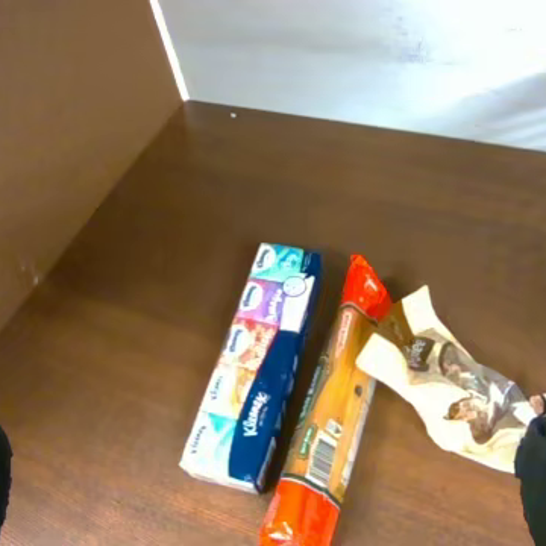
Projected onto the approach axis, the distance from the fingertips to the beige snack packet comes to 28.5 centimetres.
The horizontal offset in the image from the tool tip to the beige snack packet is 18.4 centimetres right.
